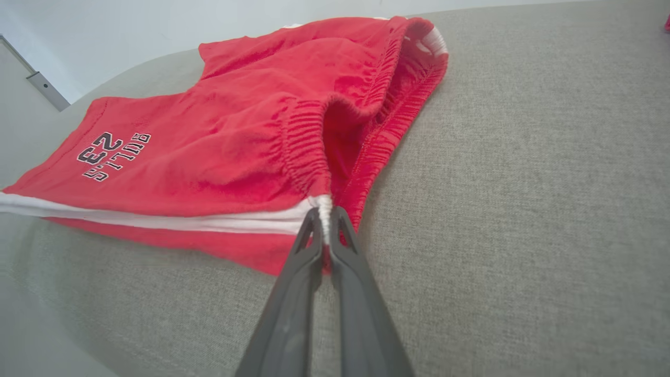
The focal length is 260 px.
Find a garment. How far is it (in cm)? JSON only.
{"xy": [236, 136], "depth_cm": 14.7}
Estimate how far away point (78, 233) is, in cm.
20.0
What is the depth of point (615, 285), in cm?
9.7
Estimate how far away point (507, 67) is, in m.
0.192
